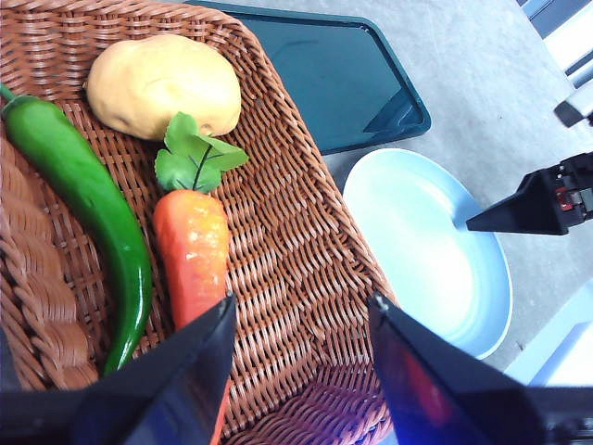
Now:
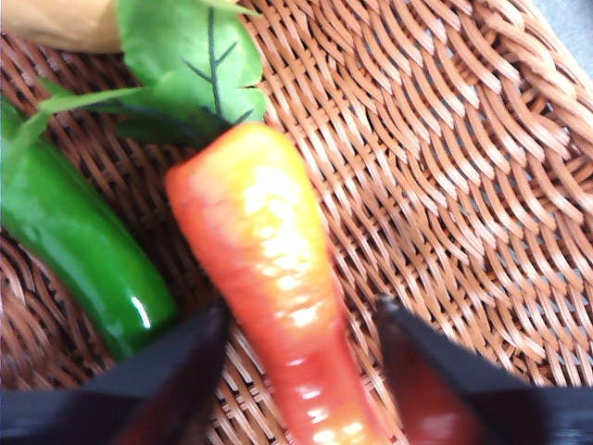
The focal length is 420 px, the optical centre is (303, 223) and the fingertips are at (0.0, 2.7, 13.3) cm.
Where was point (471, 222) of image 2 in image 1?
[298, 264]
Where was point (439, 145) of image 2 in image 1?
[288, 224]
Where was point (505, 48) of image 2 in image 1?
[318, 186]
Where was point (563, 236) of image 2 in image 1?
[336, 270]
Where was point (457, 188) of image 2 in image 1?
[294, 244]
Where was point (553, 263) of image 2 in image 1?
[333, 285]
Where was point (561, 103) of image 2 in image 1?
[337, 209]
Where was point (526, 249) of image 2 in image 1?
[321, 278]
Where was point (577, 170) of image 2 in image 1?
[341, 238]
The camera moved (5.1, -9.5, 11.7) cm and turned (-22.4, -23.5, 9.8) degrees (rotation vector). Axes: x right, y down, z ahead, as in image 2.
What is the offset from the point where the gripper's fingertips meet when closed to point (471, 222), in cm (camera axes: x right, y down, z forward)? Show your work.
Match in image 1: (298, 264)
Lens distortion: small
Without the rotation = (298, 264) rotated by (22.4, 23.5, -9.8) degrees = (478, 74)
Parallax in y = 74 - 222 = -148 px
Pixels from centre = 74 - 223 = -149 px
Depth = (focal length × move down - pixels from centre × move ahead) / parallax = (420 × (-9.5) - (-149) × 11.7) / (-148) = (-3990 - (-1743.3)) / (-148) = -2246.7 / (-148) = 15.2 cm
Right of the camera = (x - centre x) × depth / focal length = (471 - 303) × 15.2 / 420 = 6.1 cm
Down from the camera = (y - centre y) × depth / focal length = (222 - 223) × 15.2 / 420 = 0.0 cm
From the fingertips = (right, down, depth) - fingertips = (6.1, 0.0, 15.2) - (0.0, 2.7, 13.3) = (6.1, -2.7, 1.9) cm
If I closed now, would that point be between the fingertips? no
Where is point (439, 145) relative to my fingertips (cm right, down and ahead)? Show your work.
Match in image 1: (288, 224)
Lens distortion: small
Without the rotation = (288, 224) rotated by (22.4, 23.5, -9.8) degrees = (460, 29)
Parallax in y = 29 - 145 = -116 px
Pixels from centre = 29 - 223 = -194 px
Depth = (focal length × move down - pixels from centre × move ahead) / parallax = (420 × (-9.5) - (-194) × 11.7) / (-116) = (-3990 - (-2269.8)) / (-116) = -1720.2 / (-116) = 14.8 cm
Right of the camera = (x - centre x) × depth / focal length = (439 - 303) × 14.8 / 420 = 4.8 cm
Down from the camera = (y - centre y) × depth / focal length = (145 - 223) × 14.8 / 420 = -2.7 cm
From the fingertips = (right, down, depth) - fingertips = (4.8, -2.7, 14.8) - (0.0, 2.7, 13.3) = (4.8, -5.4, 1.5) cm
If I closed now, would that point be between the fingertips? no
